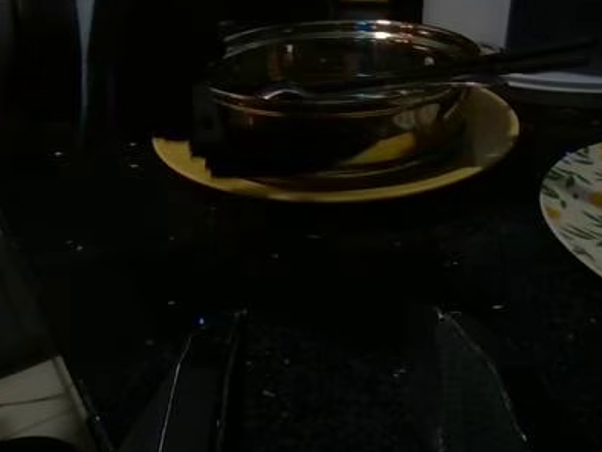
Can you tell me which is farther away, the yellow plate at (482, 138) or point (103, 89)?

the yellow plate at (482, 138)

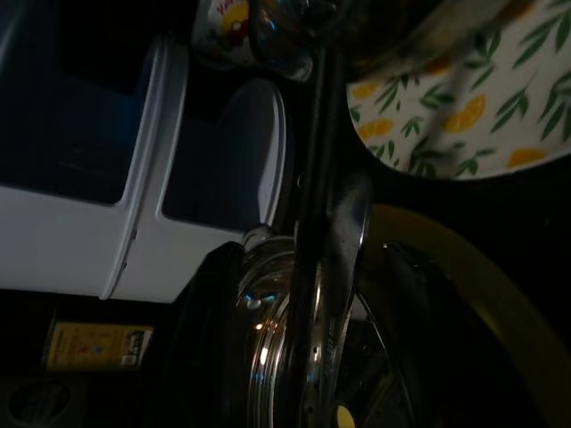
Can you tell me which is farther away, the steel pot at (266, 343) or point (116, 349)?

point (116, 349)

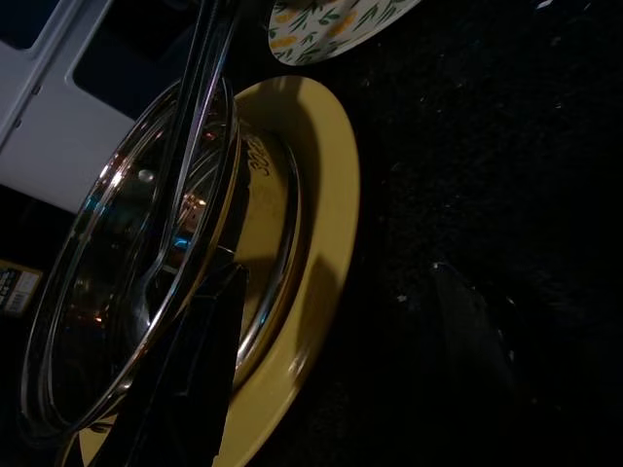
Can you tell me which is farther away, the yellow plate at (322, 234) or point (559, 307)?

the yellow plate at (322, 234)

